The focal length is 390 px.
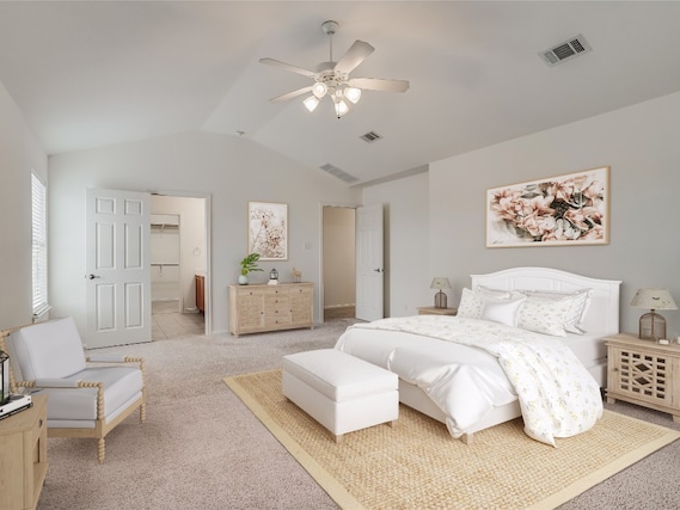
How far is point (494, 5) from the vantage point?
2.86m

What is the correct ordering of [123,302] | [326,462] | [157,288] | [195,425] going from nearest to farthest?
1. [326,462]
2. [195,425]
3. [123,302]
4. [157,288]

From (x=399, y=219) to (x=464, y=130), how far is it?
96.2 inches

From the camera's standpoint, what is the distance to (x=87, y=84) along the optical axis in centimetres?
336

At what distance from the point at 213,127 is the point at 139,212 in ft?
5.59

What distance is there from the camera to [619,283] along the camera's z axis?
3761 millimetres

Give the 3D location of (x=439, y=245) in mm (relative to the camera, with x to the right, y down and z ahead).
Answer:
(1455, -139, 5797)

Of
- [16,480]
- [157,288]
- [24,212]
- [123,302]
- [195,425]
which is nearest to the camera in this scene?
[16,480]

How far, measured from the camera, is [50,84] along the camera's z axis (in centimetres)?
319

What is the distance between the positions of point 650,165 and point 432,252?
2846mm

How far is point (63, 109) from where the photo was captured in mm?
3809

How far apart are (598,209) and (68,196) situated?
6530mm

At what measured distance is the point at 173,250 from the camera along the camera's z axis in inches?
395

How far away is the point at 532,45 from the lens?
3222mm

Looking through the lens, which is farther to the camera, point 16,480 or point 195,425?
point 195,425

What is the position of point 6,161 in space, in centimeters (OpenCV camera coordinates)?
(-263, -74, 309)

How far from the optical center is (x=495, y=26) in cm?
308

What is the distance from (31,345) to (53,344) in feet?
0.65

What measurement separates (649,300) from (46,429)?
4.32 metres

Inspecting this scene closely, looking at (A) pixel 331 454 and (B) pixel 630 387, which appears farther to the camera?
(B) pixel 630 387

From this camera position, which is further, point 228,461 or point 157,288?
point 157,288

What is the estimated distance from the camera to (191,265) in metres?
9.03

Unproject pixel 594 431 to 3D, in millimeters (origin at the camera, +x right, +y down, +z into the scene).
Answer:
(1849, 1286, 2878)
